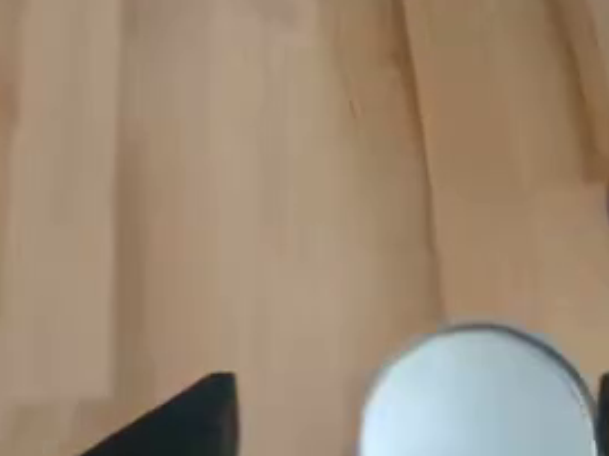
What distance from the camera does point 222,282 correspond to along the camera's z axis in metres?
0.311

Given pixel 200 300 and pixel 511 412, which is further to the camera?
pixel 200 300

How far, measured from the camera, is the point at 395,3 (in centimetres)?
36.7

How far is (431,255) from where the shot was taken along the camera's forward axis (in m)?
0.313

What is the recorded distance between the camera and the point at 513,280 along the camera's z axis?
30.7 cm

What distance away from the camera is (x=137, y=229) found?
322mm

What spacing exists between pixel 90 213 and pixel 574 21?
248 mm

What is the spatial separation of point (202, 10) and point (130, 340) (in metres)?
0.167

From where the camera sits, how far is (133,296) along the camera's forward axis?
0.309m

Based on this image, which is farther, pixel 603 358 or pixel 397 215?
pixel 397 215

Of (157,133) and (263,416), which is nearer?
(263,416)

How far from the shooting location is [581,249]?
312 millimetres

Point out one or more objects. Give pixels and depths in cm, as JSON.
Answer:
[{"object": "corn can", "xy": [478, 448], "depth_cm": 18.8}]

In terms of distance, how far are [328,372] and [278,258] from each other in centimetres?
5.4

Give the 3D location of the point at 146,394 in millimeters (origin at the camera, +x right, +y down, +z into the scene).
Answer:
(-62, 67, 293)

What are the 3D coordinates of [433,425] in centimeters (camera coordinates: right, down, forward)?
(3.5, 5.3, 19.1)

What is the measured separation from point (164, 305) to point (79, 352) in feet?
0.126

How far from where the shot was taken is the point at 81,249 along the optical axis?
31.9 cm
